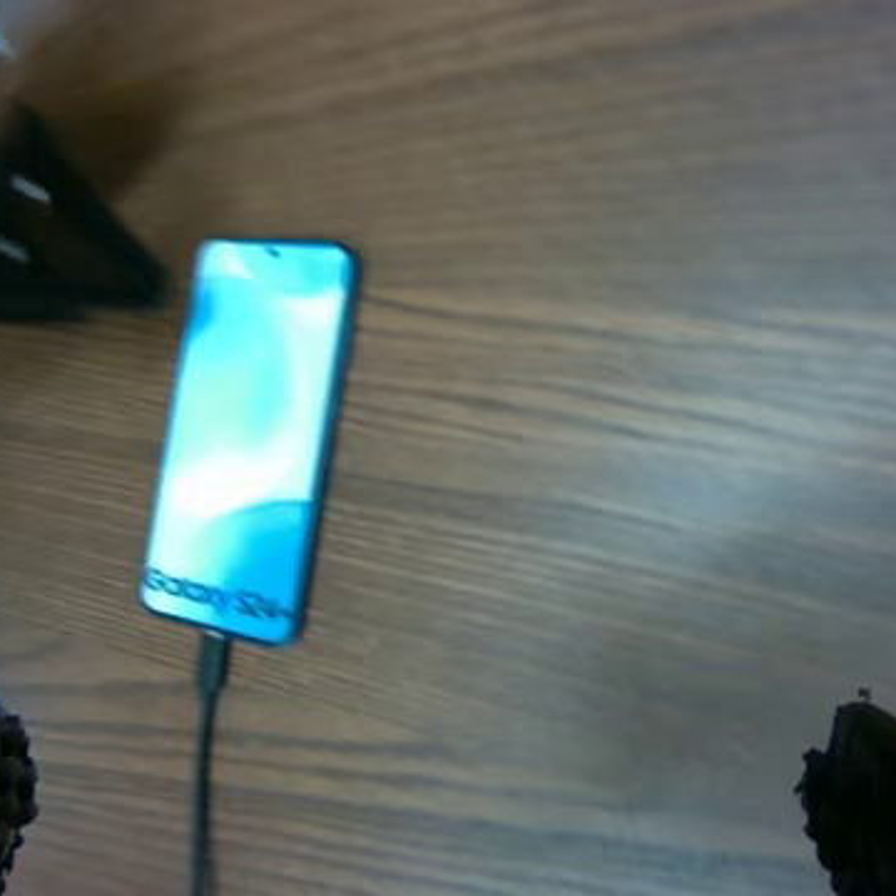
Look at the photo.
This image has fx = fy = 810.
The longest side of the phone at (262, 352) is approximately 0.156 m.
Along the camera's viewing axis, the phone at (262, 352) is 0.323 m out.
